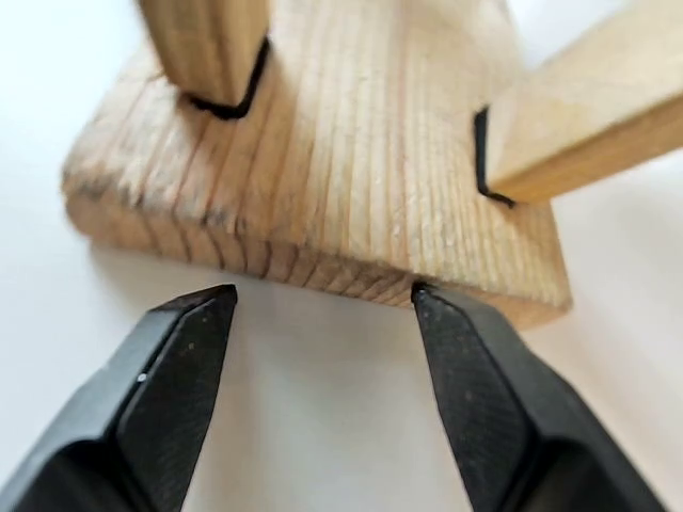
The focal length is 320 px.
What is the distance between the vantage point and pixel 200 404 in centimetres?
7.4

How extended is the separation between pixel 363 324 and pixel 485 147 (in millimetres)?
81

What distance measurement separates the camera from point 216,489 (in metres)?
0.081

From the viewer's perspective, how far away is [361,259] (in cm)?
8.8

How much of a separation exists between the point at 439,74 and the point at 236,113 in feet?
0.306

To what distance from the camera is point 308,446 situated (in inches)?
3.55

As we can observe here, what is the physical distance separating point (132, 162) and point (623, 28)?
13.0 cm

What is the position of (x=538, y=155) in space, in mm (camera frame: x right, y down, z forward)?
(62, -36, 99)

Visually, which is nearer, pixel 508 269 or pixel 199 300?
pixel 199 300

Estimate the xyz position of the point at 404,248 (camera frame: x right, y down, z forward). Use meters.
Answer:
(0.020, -0.008, 0.095)

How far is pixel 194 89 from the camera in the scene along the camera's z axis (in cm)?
8.8

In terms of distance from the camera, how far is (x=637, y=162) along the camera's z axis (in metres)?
0.089

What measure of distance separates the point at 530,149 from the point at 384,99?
0.172ft

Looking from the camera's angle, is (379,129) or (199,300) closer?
(199,300)

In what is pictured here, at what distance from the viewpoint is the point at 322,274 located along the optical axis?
97 millimetres

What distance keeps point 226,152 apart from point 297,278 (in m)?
0.041

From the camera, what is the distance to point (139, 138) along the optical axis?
0.080 metres

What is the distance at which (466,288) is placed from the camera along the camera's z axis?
0.330 feet

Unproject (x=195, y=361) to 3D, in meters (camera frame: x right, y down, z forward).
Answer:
(-0.031, 0.019, 0.073)
